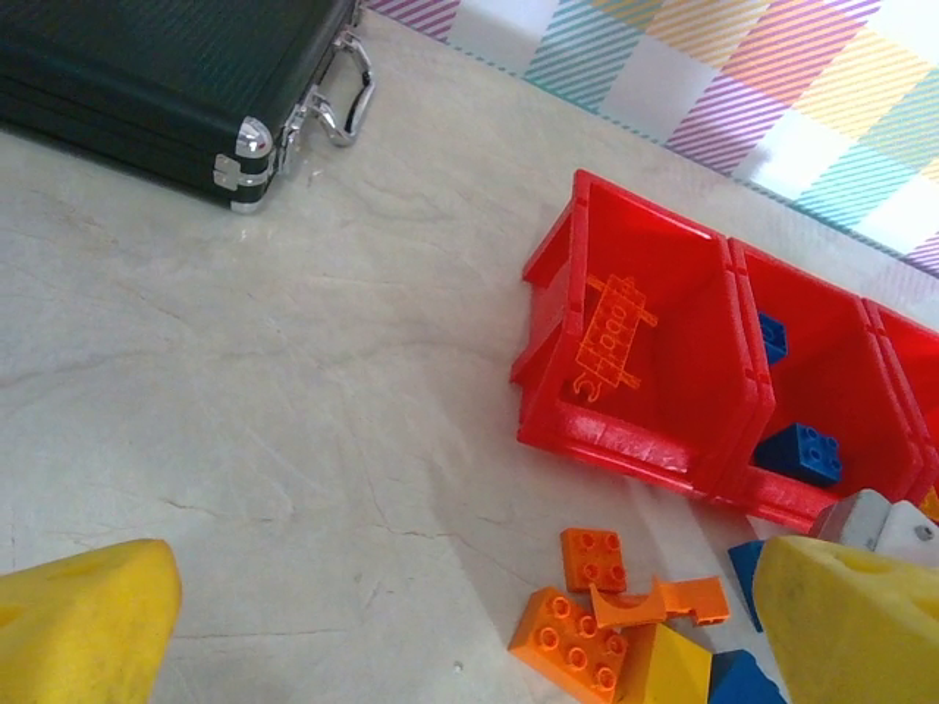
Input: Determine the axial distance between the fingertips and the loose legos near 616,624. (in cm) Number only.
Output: 11.3
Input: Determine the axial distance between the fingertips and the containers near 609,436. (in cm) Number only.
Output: 19.6
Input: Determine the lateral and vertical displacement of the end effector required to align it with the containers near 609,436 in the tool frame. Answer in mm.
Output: right by 81, then down by 107
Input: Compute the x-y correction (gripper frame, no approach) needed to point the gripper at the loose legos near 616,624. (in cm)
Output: right by 7.1, then down by 15.3
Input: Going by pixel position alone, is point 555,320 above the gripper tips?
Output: yes
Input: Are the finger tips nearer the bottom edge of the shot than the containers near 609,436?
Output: yes
